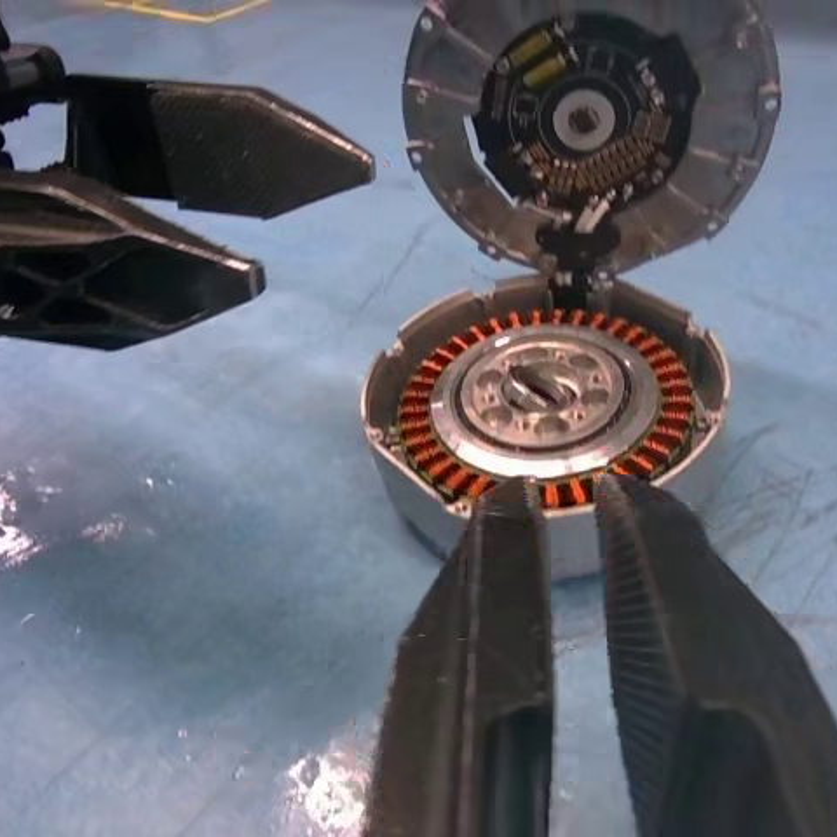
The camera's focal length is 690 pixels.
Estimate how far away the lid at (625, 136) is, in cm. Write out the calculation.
Physical size ≈ 9.3 cm
Opposite edges: (408, 136), (771, 136)
Apparent size = 771 - 408 = 363 px
Distance = focal length * physical size / apparent size = 690 * 9.3 / 363 = 17.7 cm
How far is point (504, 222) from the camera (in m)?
0.20
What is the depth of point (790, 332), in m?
0.24
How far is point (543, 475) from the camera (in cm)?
17.1
